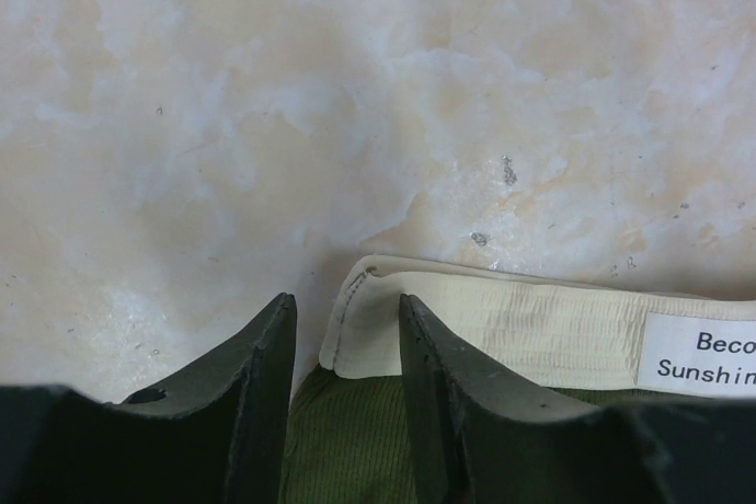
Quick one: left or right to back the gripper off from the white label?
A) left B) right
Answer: A
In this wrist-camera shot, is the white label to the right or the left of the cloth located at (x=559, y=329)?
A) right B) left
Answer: A
